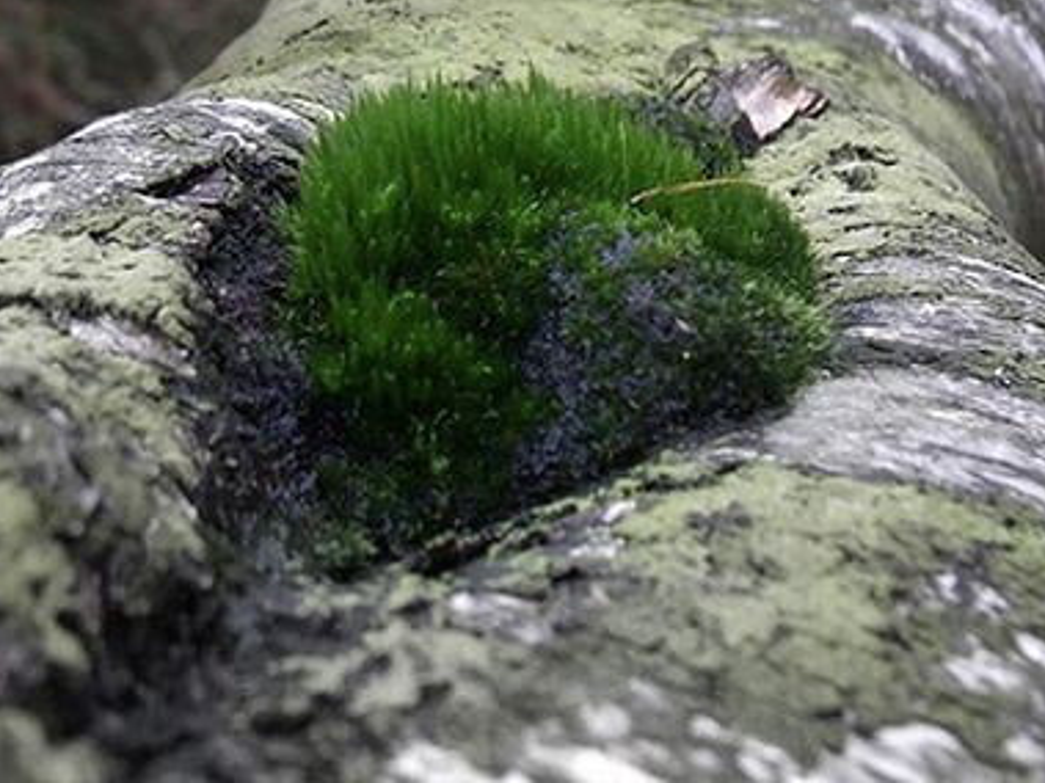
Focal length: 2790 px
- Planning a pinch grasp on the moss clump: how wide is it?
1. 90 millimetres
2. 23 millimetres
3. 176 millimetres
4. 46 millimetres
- 1
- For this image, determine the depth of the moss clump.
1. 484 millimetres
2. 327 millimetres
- 1
